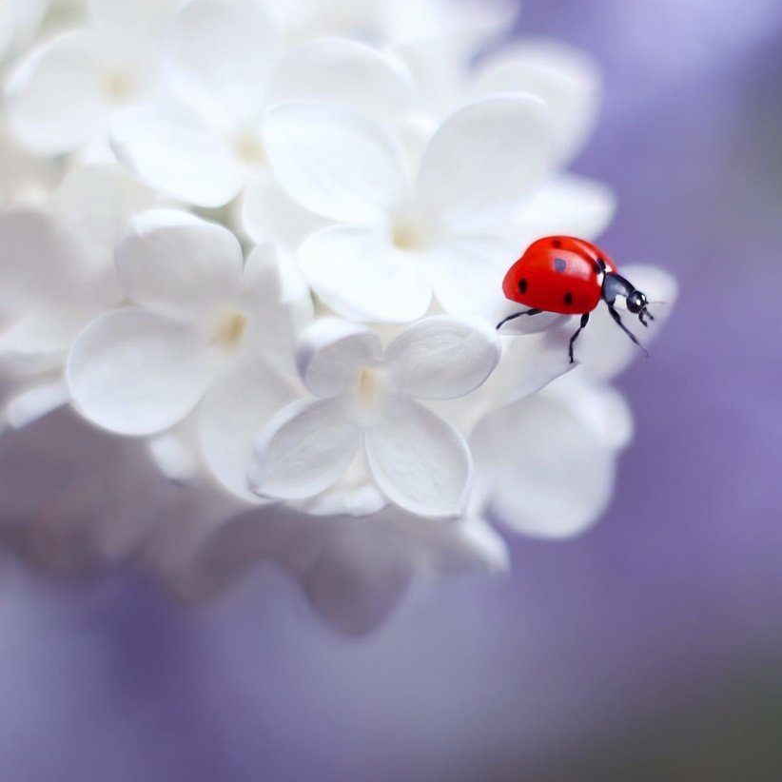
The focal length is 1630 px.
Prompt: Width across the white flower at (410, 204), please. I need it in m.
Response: 0.013 meters.

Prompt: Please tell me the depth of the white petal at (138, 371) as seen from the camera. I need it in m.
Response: 0.081 meters.

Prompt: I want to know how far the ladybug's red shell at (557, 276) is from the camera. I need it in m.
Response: 0.080 meters.

